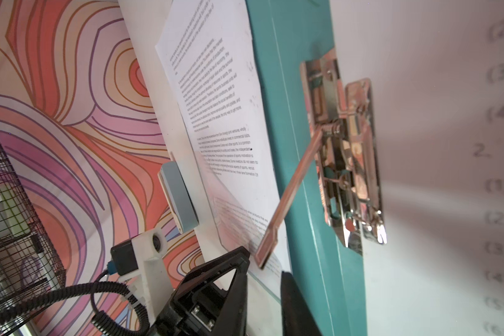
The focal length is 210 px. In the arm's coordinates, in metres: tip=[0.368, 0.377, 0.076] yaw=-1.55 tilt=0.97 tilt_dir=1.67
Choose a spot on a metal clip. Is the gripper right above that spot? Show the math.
Metal clip: at (344, 148)
Going straight down, the gripper lands at: (333, 231)
Error right in the picture ≈ -0.003 m
Error up in the picture ≈ 0.050 m
Picture right, in the arm's axes = (cos(yaw), sin(yaw)) = (cos(-1.55), sin(-1.55)) = (0.021, -1.000)
Picture up, in the arm's axes = (-sin(yaw), cos(yaw)) = (1.000, 0.021)
Move = error right × picture right + error up × picture up = -0.003 × (0.021, -1.000) + 0.050 × (1.000, 0.021) = (0.050, 0.004) m
Goal = tip + move = (0.368, 0.377) + (0.050, 0.004) = (0.418, 0.381) m
Distance to move = √(0.050² + 0.004²) = 0.050 m
Lined up (within 0.02 m)? 0.050 ≥ 0.02, so no
